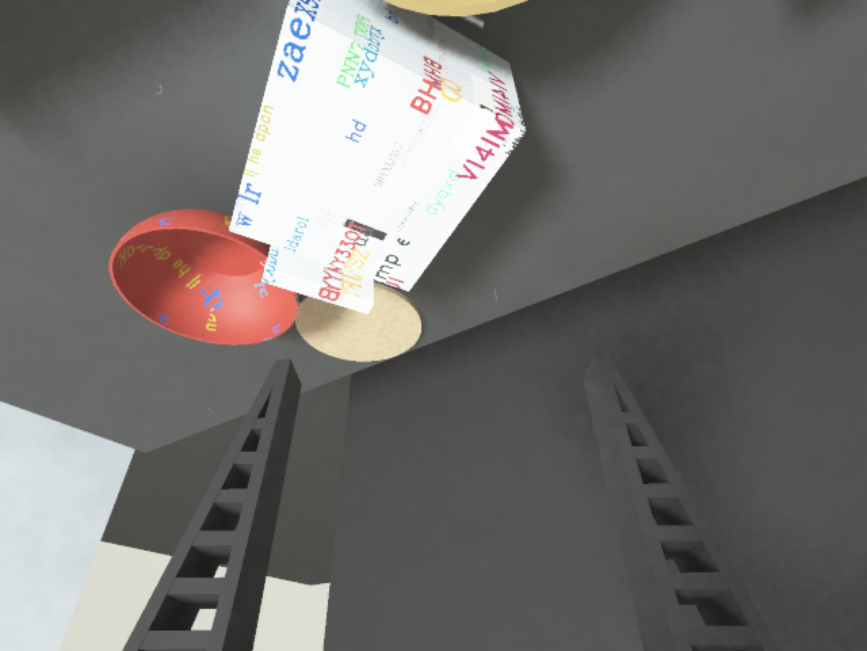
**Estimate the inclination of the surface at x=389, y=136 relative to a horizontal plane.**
About 0°.

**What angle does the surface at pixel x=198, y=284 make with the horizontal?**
About 42°.

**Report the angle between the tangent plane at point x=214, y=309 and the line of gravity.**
About 34°.

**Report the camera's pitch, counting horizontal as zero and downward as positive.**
About 38°.

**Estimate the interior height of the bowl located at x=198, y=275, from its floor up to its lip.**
About 38 mm.

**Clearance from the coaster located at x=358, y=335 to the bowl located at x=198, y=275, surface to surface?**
About 24 mm.

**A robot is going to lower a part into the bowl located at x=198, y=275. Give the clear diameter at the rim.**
About 98 mm.

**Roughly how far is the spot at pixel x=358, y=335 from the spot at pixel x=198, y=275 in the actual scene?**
About 119 mm.

